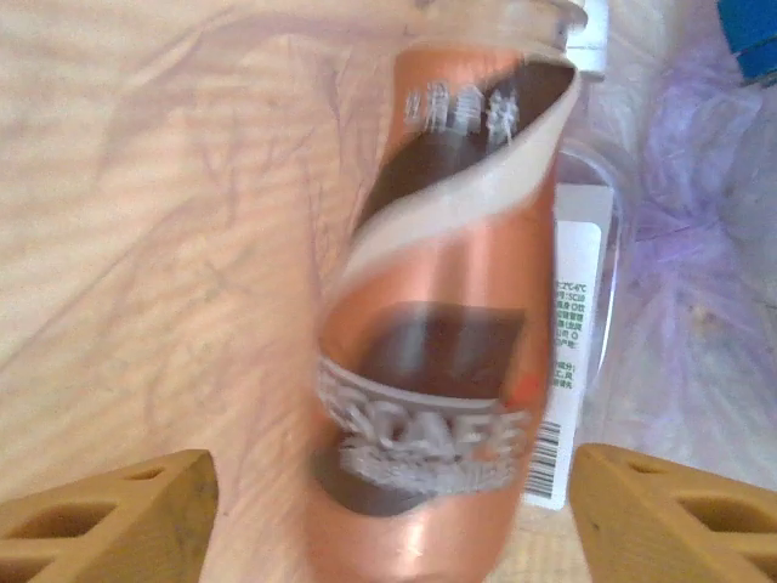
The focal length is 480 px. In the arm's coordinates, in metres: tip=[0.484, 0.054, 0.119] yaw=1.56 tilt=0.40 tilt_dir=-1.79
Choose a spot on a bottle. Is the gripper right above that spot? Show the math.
Bottle: pixel (435, 334)
Where the gripper would land: (393, 468)
Error right in the image ≈ 0.006 m
Error up in the image ≈ 0.027 m
Image right, in the arm's axes = (cos(yaw), sin(yaw)) = (cos(1.56), sin(1.56)) = (0.011, 1.000)
Image up, in the arm's axes = (-sin(yaw), cos(yaw)) = (-1.000, 0.011)
Move = error right × image right + error up × image up = 0.006 × (0.011, 1.000) + 0.027 × (-1.000, 0.011) = (-0.027, 0.006) m
New position = tip + move = (0.484, 0.054) + (-0.027, 0.006) = (0.457, 0.060) m
Distance to move = √((-0.027)² + 0.006²) = 0.028 m
Lined up (within 0.02 m)? 0.028 ≥ 0.02, so no
